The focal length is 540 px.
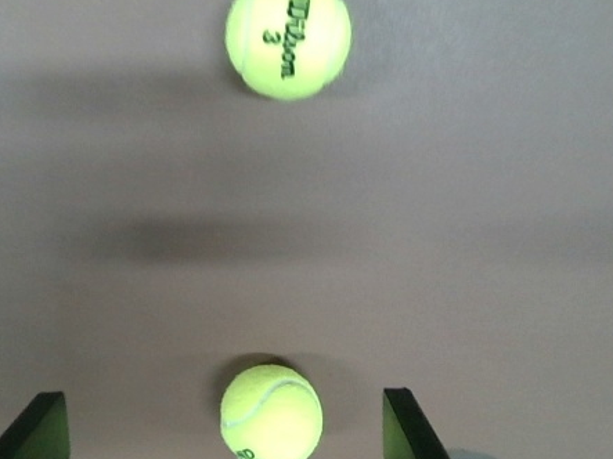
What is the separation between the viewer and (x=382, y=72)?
331 mm

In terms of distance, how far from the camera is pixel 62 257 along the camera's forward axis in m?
0.35

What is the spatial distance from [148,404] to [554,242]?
30.6cm

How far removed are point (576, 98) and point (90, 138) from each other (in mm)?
307

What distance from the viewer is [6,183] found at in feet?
1.11

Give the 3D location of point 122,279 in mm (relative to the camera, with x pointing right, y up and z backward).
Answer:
(-127, -35, -362)

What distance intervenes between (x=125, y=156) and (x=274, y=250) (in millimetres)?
116

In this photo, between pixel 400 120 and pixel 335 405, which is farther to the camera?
pixel 335 405

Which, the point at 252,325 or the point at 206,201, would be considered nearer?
the point at 206,201

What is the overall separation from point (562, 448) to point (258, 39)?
0.37 meters

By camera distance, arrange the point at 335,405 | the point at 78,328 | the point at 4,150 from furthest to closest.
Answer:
the point at 335,405 → the point at 78,328 → the point at 4,150

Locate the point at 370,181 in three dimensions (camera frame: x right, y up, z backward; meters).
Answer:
(0.041, 0.031, -0.351)

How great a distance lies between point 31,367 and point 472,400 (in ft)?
1.06

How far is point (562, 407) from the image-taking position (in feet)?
1.34

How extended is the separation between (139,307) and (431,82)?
0.24m

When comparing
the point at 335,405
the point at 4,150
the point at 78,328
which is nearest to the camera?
the point at 4,150

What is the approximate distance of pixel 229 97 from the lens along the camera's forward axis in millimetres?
330

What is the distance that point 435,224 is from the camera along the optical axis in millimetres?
362

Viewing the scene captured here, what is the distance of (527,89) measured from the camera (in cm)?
33.9

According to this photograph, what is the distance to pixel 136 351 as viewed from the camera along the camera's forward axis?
0.38 meters

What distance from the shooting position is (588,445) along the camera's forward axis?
0.42 metres

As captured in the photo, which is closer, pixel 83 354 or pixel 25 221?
pixel 25 221

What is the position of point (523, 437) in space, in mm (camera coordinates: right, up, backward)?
(159, -153, -415)
